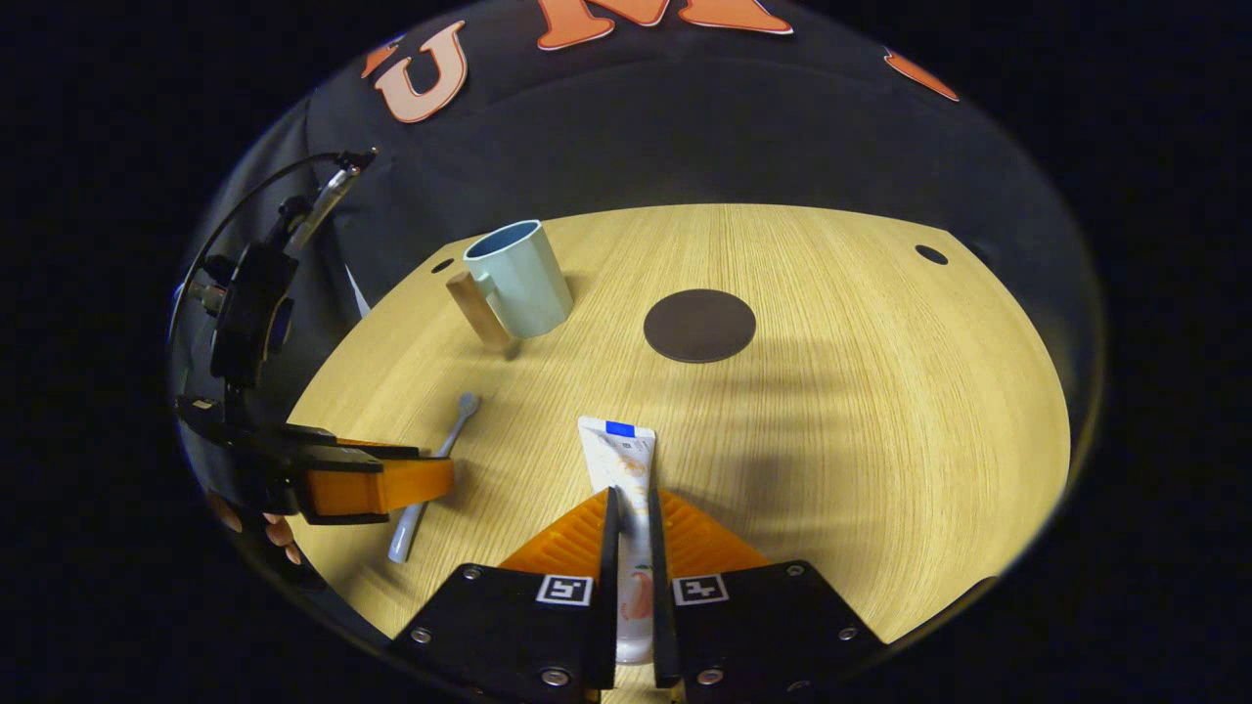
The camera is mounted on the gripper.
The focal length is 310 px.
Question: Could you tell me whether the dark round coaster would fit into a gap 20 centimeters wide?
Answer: Yes.

